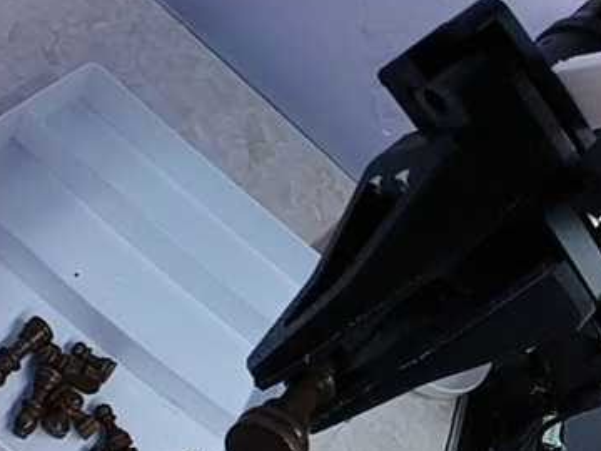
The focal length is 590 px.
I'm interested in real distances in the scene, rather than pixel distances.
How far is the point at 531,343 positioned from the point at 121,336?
0.251m

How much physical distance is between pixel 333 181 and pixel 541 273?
18.50 inches

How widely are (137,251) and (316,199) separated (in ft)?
0.695

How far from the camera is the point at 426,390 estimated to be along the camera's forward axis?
0.483 m

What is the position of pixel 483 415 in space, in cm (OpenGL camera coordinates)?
(16.6, -17.6, -50.8)

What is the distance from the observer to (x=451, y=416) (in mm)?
498

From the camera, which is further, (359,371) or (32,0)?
(32,0)

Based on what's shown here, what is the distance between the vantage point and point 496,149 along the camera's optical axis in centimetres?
12.9

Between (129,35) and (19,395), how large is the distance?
36.3 centimetres

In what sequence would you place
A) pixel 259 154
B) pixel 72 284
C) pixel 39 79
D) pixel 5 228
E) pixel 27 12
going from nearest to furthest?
pixel 5 228 → pixel 72 284 → pixel 39 79 → pixel 27 12 → pixel 259 154

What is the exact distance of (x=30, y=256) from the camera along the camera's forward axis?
31.8 cm

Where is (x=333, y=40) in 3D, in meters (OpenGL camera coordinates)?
(0.035, 0.204, -0.633)

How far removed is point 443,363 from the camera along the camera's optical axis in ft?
0.460

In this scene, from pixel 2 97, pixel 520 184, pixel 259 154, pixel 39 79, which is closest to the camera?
pixel 520 184

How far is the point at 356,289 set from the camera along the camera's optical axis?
0.447ft

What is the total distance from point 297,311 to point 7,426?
219 millimetres

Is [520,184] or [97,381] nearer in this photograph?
[520,184]

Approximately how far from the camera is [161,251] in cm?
39.4

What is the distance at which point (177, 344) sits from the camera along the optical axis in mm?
378

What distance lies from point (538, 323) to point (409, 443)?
351 millimetres

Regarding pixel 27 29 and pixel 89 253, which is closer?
pixel 89 253

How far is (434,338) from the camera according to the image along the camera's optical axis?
0.459 ft

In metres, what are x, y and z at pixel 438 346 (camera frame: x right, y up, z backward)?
(0.033, -0.029, -0.138)
